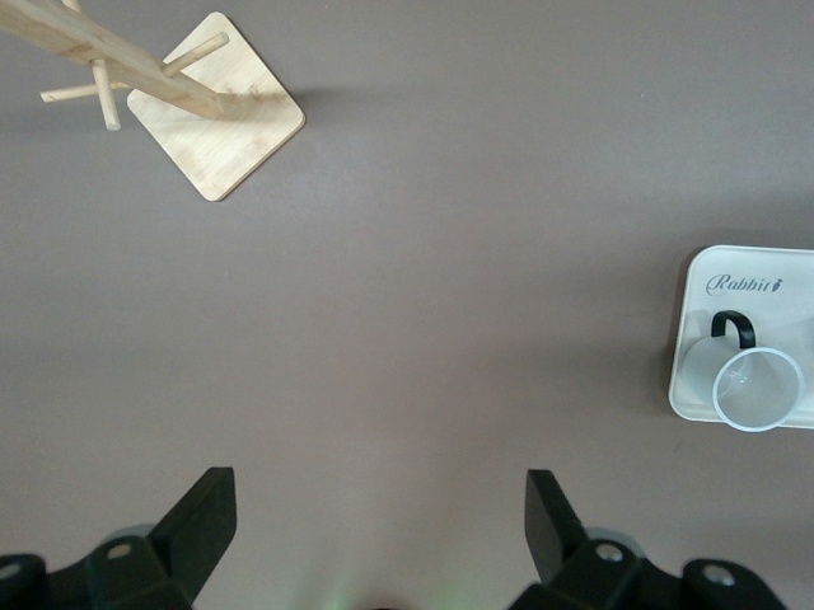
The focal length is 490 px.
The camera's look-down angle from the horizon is 80 degrees.
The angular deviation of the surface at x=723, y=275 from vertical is 88 degrees.
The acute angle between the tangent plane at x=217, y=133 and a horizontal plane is 1 degree.
